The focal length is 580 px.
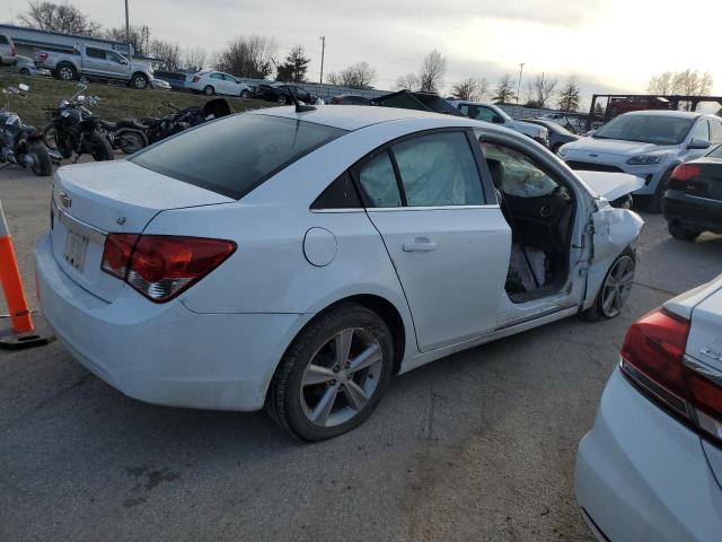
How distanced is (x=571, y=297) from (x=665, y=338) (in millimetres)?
2464

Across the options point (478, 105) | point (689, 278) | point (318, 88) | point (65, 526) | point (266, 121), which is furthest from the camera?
point (318, 88)

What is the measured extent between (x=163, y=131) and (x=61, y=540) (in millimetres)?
9543

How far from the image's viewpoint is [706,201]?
23.2 feet

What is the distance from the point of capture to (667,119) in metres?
10.8

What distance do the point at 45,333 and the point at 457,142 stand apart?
277 cm

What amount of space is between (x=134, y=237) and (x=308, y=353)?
0.87m

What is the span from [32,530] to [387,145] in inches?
87.6

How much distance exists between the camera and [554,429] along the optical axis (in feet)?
10.2

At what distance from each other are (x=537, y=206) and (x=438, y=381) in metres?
1.71

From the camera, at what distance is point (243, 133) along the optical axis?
10.5ft

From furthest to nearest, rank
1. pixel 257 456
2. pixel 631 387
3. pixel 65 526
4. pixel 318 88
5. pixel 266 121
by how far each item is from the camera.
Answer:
pixel 318 88
pixel 266 121
pixel 257 456
pixel 65 526
pixel 631 387

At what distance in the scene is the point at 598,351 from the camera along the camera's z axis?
413 centimetres

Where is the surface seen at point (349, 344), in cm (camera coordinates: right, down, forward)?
(-6, 35, 273)

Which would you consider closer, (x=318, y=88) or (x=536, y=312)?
(x=536, y=312)

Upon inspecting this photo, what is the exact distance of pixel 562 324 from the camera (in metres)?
4.58

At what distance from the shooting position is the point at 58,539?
6.96ft

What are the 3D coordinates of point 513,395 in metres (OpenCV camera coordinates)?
(0.90, 0.73, 3.41)

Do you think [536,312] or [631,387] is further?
[536,312]

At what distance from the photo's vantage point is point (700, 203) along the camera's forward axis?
281 inches

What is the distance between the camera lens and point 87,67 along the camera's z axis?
29.7m

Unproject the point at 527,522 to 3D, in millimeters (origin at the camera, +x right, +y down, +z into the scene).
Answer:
(688, 1038, 2400)

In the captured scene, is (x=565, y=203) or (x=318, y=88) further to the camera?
(x=318, y=88)
